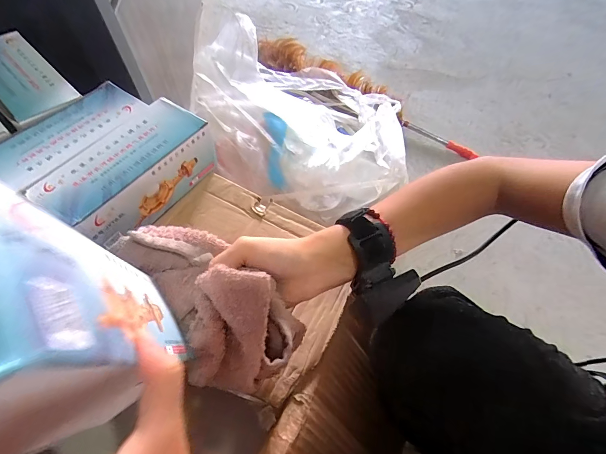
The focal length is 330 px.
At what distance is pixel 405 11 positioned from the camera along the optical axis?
1194mm

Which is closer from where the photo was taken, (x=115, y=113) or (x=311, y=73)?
(x=115, y=113)

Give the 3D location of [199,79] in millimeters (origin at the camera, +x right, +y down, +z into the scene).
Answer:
(-242, -344, 747)

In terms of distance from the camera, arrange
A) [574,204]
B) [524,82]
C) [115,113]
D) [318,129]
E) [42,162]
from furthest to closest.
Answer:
[524,82], [318,129], [115,113], [42,162], [574,204]

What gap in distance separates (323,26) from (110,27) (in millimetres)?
902

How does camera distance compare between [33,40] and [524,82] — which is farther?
[524,82]

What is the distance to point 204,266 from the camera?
0.918 ft

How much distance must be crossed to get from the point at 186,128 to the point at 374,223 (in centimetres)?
25.1

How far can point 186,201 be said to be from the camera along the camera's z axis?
41.9 cm

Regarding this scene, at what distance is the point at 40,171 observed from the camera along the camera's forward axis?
33.5cm

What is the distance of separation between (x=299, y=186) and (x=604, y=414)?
50.7cm

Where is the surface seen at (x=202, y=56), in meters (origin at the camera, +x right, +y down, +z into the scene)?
(-0.240, -0.408, 0.762)

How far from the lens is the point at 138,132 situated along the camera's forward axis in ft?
1.225

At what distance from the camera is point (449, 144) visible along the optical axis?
887 mm

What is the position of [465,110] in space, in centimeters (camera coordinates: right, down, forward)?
(48.6, -34.9, 96.1)

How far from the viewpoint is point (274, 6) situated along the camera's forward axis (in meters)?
1.200

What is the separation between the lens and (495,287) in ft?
2.385

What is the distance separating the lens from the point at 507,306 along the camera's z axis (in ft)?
2.356

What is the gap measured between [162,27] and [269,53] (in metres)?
0.317

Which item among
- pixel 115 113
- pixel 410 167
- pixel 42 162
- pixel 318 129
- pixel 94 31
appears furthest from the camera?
pixel 410 167

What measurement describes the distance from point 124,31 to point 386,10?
42.27 inches

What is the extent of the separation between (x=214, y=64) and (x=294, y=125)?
0.867 feet

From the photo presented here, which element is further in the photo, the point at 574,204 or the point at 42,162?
the point at 42,162
